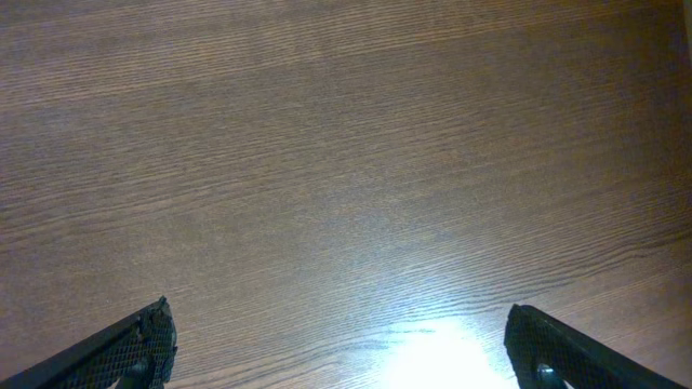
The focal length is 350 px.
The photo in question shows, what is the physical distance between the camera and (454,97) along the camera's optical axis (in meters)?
0.34

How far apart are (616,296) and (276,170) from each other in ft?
1.31

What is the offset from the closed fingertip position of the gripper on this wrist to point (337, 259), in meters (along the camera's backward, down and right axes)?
(-0.224, 0.026, -0.004)

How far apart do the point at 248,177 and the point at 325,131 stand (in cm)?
7.9

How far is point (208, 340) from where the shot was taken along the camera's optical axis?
0.29m

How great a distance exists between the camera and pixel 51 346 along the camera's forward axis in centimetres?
27.0

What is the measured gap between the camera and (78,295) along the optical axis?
274 mm

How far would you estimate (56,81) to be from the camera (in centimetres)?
26.8

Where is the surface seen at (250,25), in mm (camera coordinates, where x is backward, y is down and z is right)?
(-299, -144, -79)

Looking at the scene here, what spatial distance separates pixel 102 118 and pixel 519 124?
1.251 feet

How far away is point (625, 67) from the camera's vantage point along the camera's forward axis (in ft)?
1.27

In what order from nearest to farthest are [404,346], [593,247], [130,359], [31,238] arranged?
1. [130,359]
2. [31,238]
3. [404,346]
4. [593,247]

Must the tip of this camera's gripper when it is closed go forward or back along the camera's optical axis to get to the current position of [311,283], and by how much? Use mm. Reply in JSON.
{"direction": "forward", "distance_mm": 219}

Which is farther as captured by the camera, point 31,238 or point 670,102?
point 670,102

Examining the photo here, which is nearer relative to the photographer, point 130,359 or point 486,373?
point 130,359

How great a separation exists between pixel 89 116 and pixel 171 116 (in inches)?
2.38

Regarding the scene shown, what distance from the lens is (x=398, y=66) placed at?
0.33 metres

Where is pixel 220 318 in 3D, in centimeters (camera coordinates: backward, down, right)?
(-29.7, 10.6, -10.4)

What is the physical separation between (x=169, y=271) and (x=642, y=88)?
527mm

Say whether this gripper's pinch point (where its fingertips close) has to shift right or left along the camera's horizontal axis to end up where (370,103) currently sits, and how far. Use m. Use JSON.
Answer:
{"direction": "right", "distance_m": 0.025}

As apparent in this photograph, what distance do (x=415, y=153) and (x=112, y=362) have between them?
29.7 centimetres

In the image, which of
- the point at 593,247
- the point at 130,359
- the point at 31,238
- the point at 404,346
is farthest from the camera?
the point at 593,247

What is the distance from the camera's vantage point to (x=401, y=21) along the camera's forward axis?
1.078 feet

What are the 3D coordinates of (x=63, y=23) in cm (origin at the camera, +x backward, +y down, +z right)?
(-26.9, -13.2, -21.6)

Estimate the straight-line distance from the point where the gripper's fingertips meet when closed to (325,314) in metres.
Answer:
0.23

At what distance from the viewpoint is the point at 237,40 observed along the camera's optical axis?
0.973 ft

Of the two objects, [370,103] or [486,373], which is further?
[486,373]
